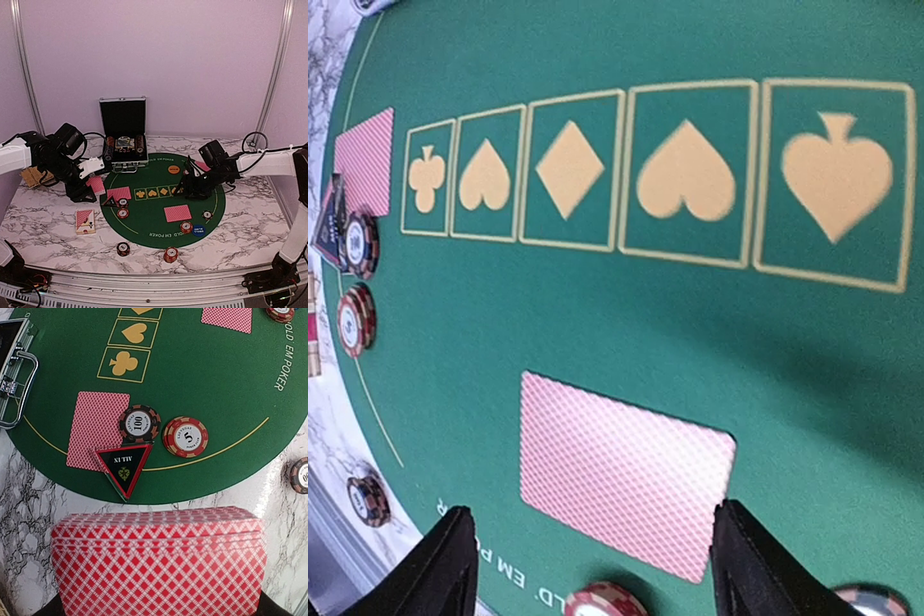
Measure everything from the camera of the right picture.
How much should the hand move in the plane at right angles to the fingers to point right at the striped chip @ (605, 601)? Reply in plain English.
Correction is 4 mm to the right and 82 mm down.
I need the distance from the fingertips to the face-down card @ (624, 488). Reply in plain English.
Close to 62 mm.
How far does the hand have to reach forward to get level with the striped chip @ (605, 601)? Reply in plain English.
Still 20 mm.
